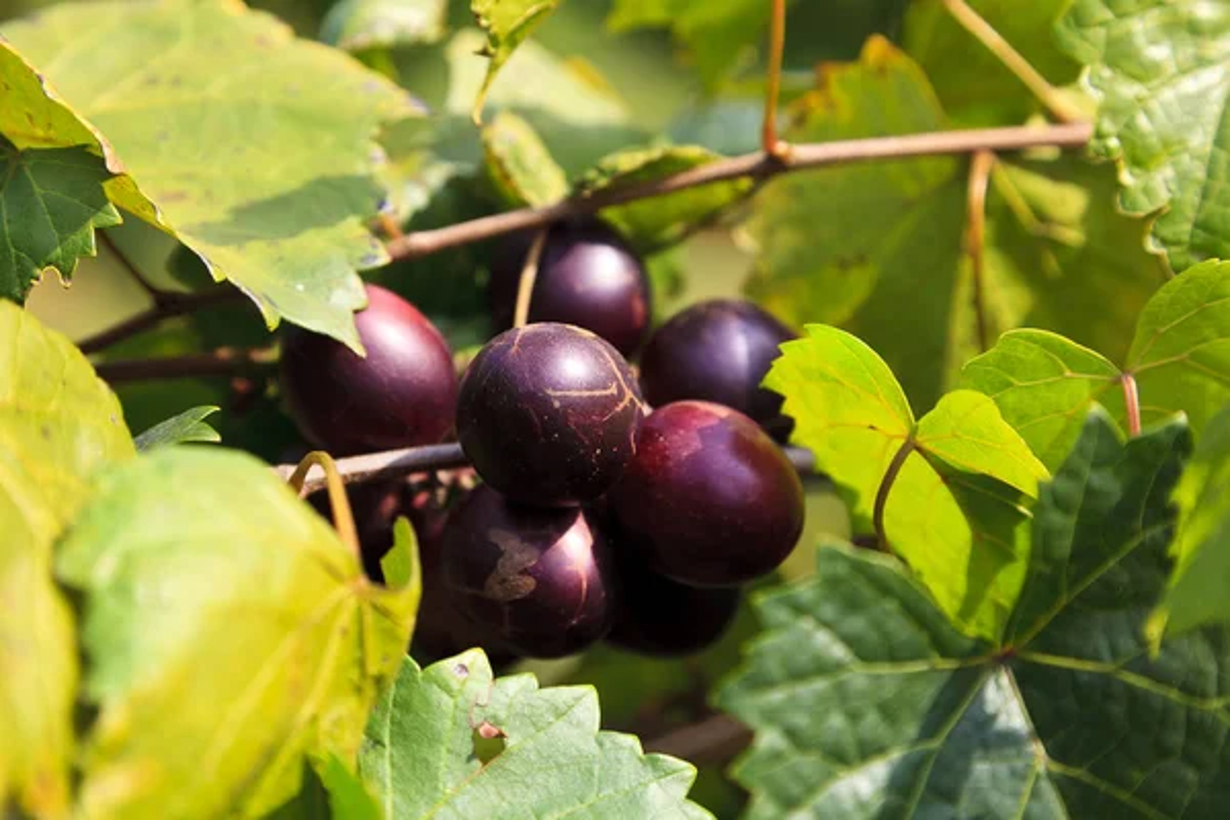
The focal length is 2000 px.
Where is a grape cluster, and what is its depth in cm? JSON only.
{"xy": [570, 456], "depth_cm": 24.4}
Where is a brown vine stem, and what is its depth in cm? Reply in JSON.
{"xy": [732, 173], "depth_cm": 29.2}
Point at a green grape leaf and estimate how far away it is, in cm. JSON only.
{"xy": [923, 238], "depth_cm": 33.6}
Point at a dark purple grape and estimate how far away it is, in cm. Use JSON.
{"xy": [708, 497], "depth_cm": 25.2}
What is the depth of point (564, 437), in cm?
24.3
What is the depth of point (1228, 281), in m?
0.24
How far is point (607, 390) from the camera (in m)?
0.25
